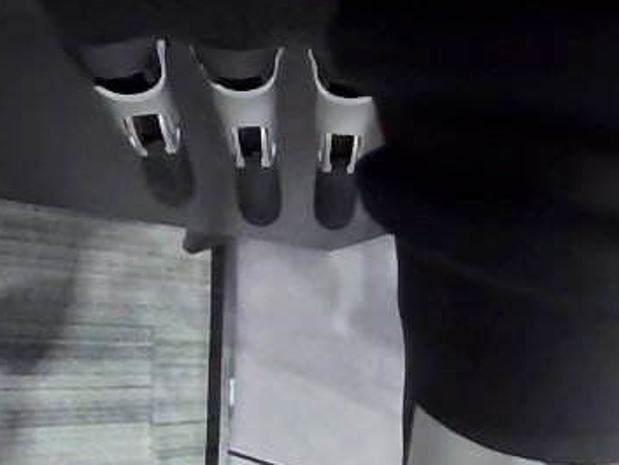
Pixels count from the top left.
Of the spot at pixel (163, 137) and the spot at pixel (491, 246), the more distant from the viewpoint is the spot at pixel (163, 137).
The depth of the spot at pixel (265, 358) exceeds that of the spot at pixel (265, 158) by 44 cm.
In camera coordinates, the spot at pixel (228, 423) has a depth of 64 cm.
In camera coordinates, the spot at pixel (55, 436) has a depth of 59 cm.
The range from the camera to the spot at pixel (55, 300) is 61 cm.
